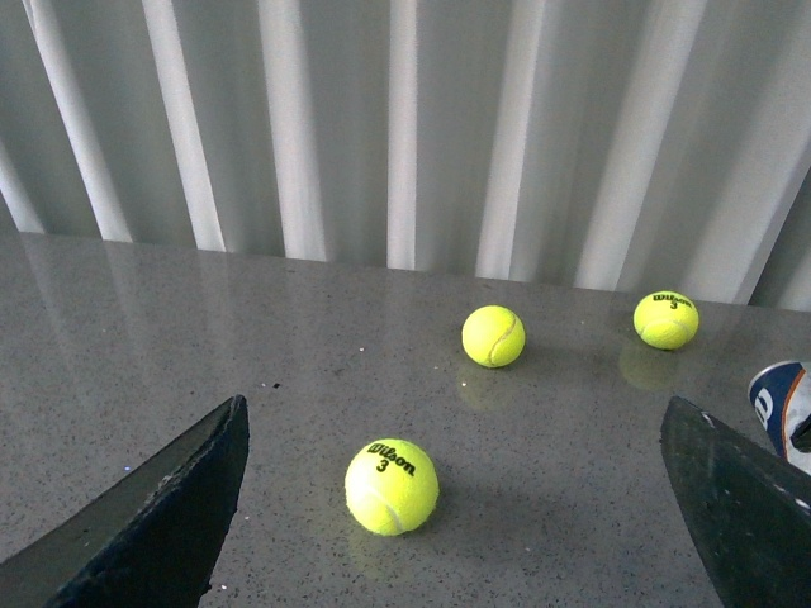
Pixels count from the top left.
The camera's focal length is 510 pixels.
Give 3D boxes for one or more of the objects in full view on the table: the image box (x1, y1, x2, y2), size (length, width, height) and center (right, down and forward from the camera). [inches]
yellow tennis ball: [345, 438, 440, 536], [2.5, 1.9, 2.4], [-0.4, 5.5, 14.2] in

